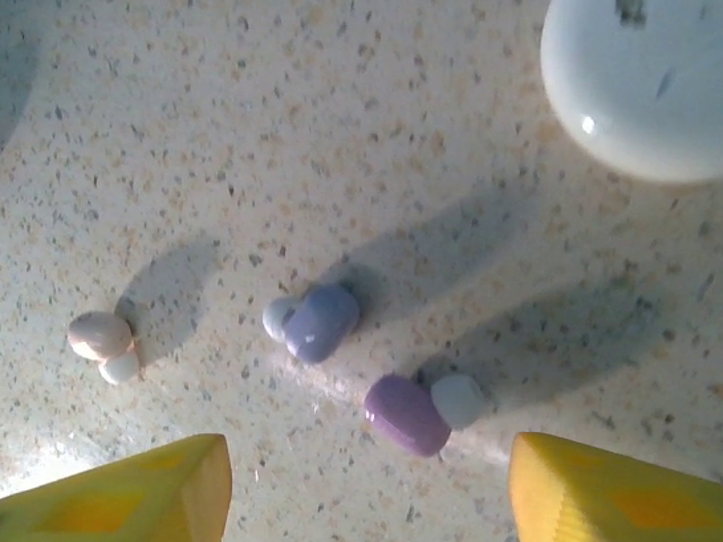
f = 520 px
- Tell me the distance from the viewpoint to the spot at pixel (504, 391). (Unit: inches)
- It's roughly 4.7 inches from the lens.
- What's the camera's distance to the pale oval case at pixel (671, 57)? (Unit: inches)
- It's about 3.2 inches away.
- Along the optical axis, what's the offset from the spot at pixel (705, 433) to the spot at pixel (390, 172)? (Unit: inches)
- Estimated 1.0 inches.
- What's the z-distance of the spot at pixel (118, 298) from the camera? (Unit: inches)
- Depth: 7.0 inches.
- How distant is the spot at pixel (118, 298) from the pale oval case at pixel (671, 57)? (Unit: inches)
- About 6.6 inches apart.
- camera to the spot at pixel (454, 443) distance pls
(Unit: inches)
- Approximately 5.0 inches.
- How far is the spot at pixel (434, 89) from the spot at pixel (454, 443)? (Unit: inches)
- 3.3 inches or so.
- Is the distance from the camera to the spot at pixel (117, 500) greater than the distance to the spot at pixel (434, 89)? True or false?
- False
